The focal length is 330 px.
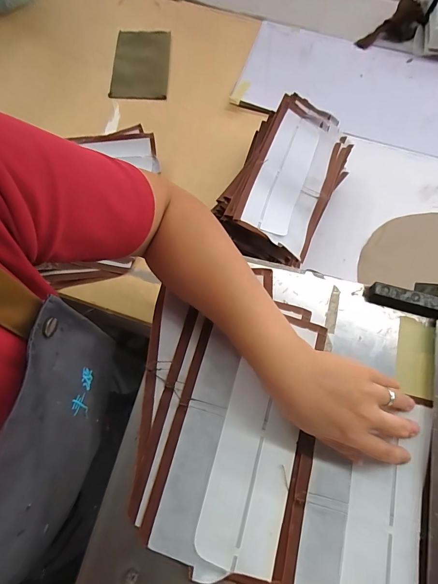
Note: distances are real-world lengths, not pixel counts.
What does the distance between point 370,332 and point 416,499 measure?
15.2cm

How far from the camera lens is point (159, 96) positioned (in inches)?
25.25

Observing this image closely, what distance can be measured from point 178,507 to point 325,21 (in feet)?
3.567

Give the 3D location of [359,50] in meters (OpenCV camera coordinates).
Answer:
(0.301, -0.516, 0.713)

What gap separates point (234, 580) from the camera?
274mm

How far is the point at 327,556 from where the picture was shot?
0.281 metres

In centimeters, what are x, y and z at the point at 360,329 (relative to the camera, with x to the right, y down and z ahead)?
(14.9, 3.9, 35.1)

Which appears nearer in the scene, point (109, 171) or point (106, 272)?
point (109, 171)

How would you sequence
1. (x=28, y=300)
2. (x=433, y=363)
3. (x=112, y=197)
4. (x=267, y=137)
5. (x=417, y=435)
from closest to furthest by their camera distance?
(x=28, y=300) → (x=112, y=197) → (x=417, y=435) → (x=433, y=363) → (x=267, y=137)

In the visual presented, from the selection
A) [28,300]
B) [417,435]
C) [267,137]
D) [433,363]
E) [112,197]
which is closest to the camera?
[28,300]

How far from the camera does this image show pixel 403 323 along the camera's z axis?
352mm

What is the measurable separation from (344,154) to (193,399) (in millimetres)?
439

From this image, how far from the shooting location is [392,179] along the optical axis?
58.7 centimetres

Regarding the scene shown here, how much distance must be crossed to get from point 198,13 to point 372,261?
2.233ft

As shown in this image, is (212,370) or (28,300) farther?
(212,370)

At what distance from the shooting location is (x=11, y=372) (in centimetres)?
21.0

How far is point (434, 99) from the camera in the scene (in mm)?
652

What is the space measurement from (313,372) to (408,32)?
2.674ft

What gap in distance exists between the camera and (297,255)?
416 millimetres

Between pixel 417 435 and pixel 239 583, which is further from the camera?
pixel 417 435

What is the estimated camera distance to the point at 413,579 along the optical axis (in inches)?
10.83

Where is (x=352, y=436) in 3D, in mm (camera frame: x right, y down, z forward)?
(108, 117, 272)

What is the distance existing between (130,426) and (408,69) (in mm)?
848
